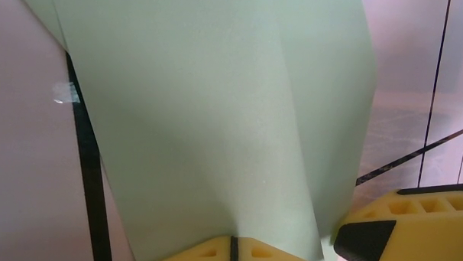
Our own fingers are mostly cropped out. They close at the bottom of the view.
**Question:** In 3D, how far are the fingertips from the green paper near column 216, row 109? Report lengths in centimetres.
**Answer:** 4.5 cm

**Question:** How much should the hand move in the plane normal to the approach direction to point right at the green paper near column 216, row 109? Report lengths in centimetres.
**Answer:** left: 0.5 cm, up: 4.4 cm

